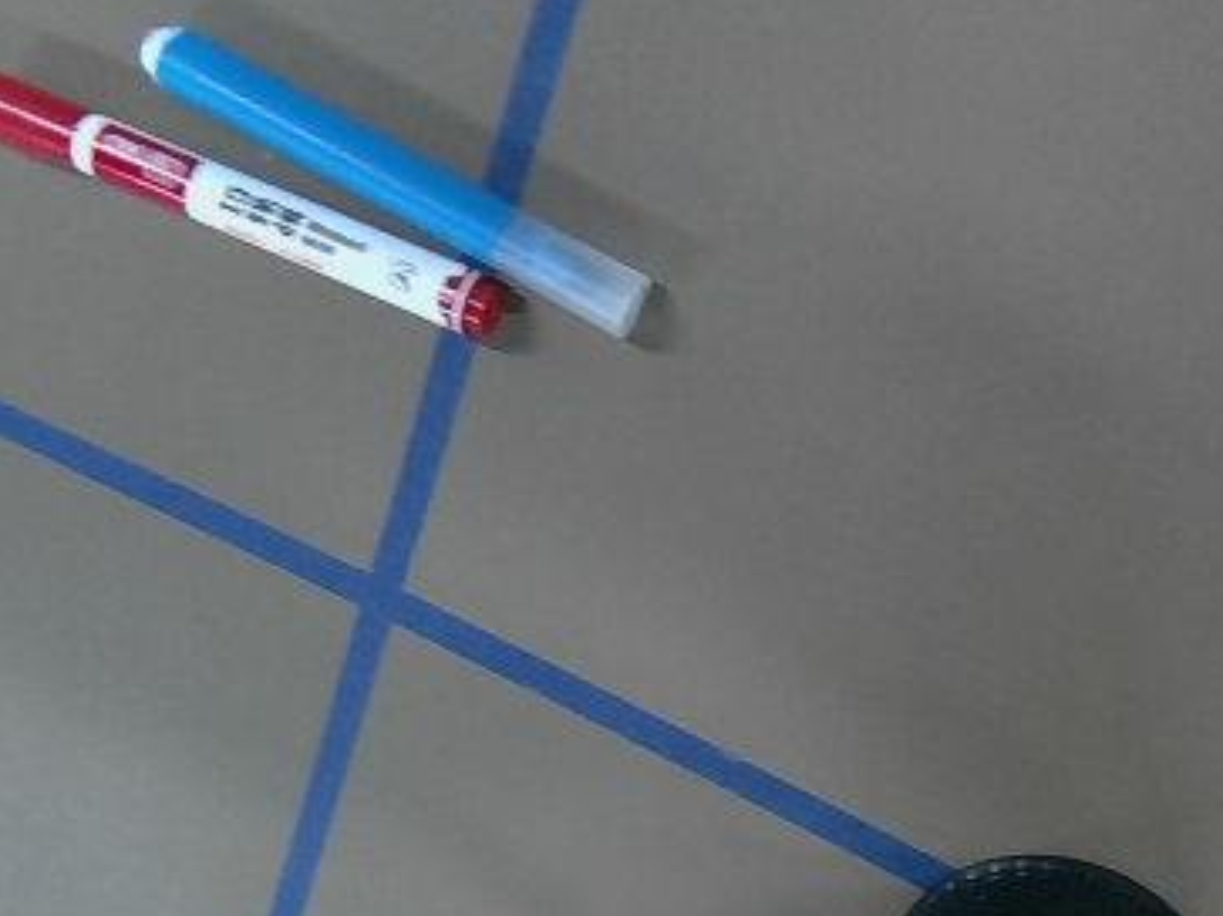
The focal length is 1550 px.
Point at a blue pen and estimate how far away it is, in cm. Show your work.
Position in the image: (190, 62)
Edge pixels: (143, 41), (637, 310)
Size in pixels = √((637 − 143)² + (310 − 41)²) = 562 px
True size ≈ 13.5 cm
Depth = focal length × true size / size in pixels = 1550 × 13.5 / 562 = 37.2 cm
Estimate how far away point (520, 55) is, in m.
0.353
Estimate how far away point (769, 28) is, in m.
0.334
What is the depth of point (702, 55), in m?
0.341
